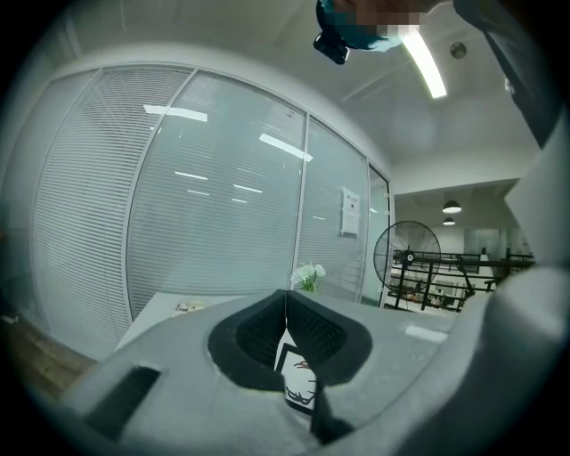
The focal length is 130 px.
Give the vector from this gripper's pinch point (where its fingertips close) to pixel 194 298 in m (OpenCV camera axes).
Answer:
(-0.488, 0.331, 0.479)

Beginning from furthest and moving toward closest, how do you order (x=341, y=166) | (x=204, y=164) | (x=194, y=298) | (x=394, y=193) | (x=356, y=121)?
(x=394, y=193) → (x=356, y=121) → (x=341, y=166) → (x=204, y=164) → (x=194, y=298)

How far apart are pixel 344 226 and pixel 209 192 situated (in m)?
1.19

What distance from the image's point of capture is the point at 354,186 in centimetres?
139.3

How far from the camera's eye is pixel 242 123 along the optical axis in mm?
787

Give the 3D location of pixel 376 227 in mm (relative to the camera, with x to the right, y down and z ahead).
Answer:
(1339, 9, 1745)

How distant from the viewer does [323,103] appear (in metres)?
1.22

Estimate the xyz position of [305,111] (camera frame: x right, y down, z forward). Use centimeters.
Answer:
(20.6, -111.7, 105.8)

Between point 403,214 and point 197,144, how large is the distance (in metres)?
3.58

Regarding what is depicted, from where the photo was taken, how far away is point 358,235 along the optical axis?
4.654 feet

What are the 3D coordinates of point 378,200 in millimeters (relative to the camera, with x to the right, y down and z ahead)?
(1483, -412, 1845)

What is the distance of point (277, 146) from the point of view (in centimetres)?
92.2

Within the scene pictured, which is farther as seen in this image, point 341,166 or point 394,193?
point 394,193

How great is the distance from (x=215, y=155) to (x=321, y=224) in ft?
3.06

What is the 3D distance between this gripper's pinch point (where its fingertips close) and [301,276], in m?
0.49

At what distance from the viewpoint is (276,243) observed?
2.989ft

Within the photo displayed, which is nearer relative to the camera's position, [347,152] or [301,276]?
[301,276]

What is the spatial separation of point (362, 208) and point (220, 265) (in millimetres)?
1578

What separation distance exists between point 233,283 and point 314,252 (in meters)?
0.66

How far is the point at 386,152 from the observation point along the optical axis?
80.48 inches

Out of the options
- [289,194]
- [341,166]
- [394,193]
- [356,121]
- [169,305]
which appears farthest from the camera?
[394,193]

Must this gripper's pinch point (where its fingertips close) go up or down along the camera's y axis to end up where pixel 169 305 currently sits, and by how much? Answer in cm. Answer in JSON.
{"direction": "down", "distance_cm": 32.7}

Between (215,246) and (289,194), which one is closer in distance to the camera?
(215,246)

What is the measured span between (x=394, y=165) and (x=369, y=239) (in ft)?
6.25

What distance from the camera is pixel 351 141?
1392 mm

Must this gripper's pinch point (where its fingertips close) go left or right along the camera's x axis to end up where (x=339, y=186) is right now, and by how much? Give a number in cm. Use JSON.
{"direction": "right", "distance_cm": 54.3}

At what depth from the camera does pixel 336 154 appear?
1257 mm
